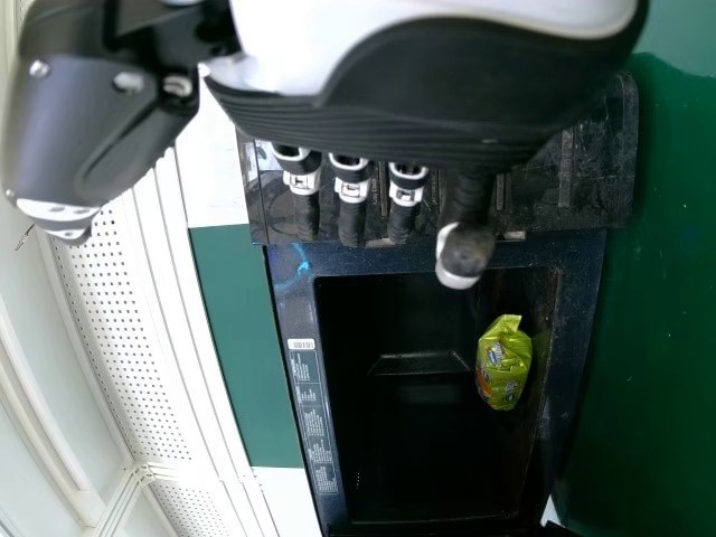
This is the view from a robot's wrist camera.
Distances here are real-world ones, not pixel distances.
[INFO] measured distance point (659, 242) to point (592, 365): 127 mm
[INFO] point (606, 209) distance from the packet near (503, 363): 156 mm
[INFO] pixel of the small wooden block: not in view
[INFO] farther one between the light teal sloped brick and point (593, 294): light teal sloped brick not found
